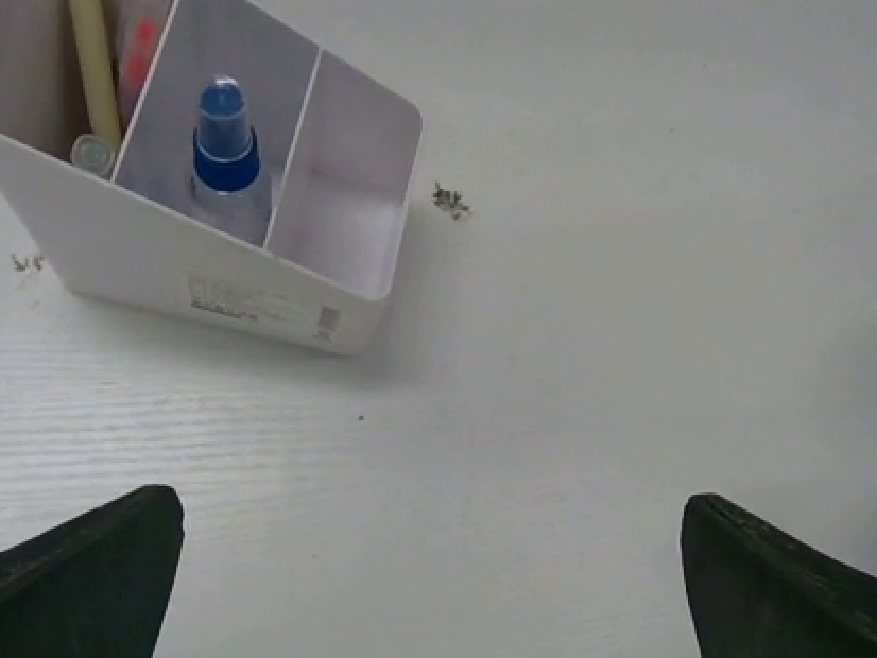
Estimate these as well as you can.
Say whether the yellow pen @ (94, 62) is left of the gripper. (Y/N) Y
left or right of the jaws: the blue-and-white tube @ (226, 153) For alignment with the blue-and-white tube @ (226, 153), the direction of travel is left.
Would a 10 cm advance of the TCP along its approach vector fall short of the blue-and-white tube @ (226, 153)? (Y/N) Y
